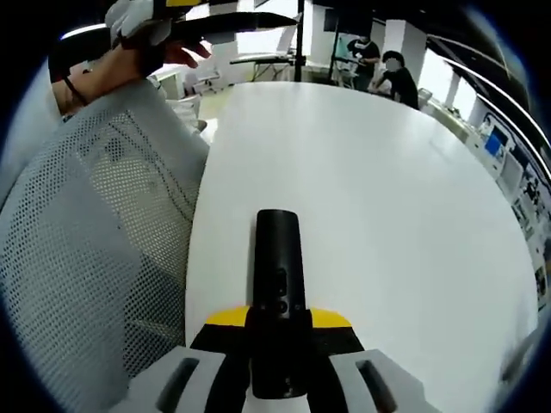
Q: please estimate depth for the black remote control at x=280, y=249
No need to be exact.
A: roughly 0.13 metres
Q: Please compare the white table at x=404, y=198 and the surface at x=395, y=289 and say which is nearer to the camera.
A: the surface at x=395, y=289
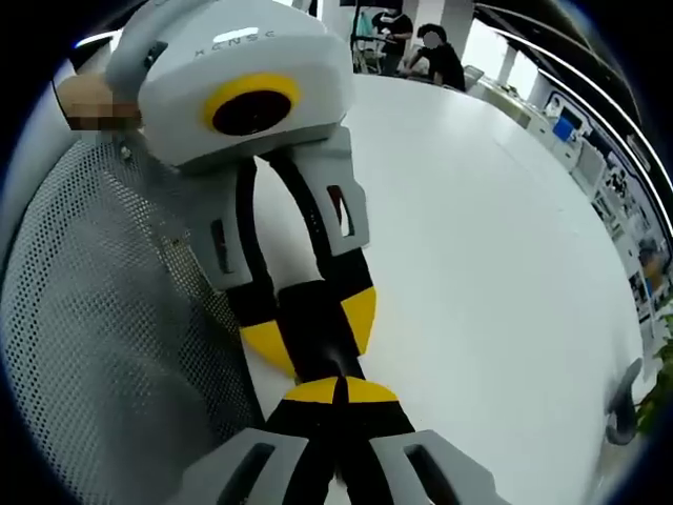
Q: please estimate depth for the remote at x=315, y=342
No need to be exact.
A: roughly 0.13 metres
Q: Please compare the surface at x=495, y=186 and the surface at x=206, y=289 and say which is nearer to the camera.
A: the surface at x=206, y=289
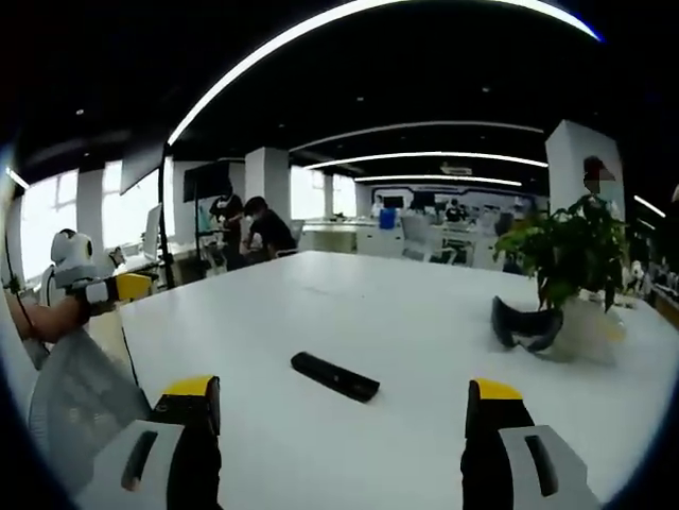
Q: please estimate depth for the remote control at x=334, y=375
No need to be exact.
A: roughly 0.31 metres
Q: Please compare the surface at x=412, y=356 and the surface at x=495, y=191 and say which is nearer to the camera.
A: the surface at x=412, y=356
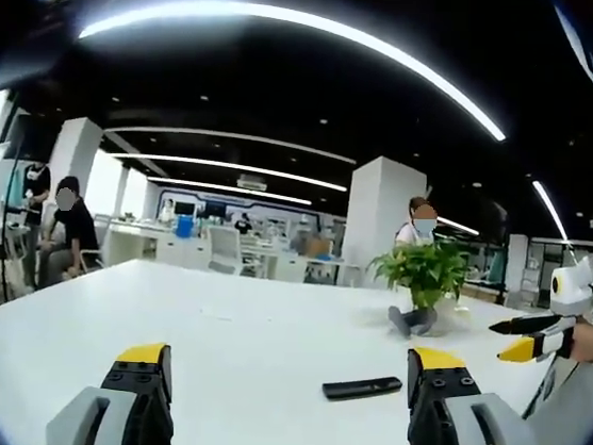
Q: please estimate depth for the surface at x=211, y=62
No need to be exact.
A: roughly 1.76 metres
Q: Please compare the white table at x=207, y=335 and the surface at x=324, y=46 and say which is nearer to the camera.
A: the white table at x=207, y=335
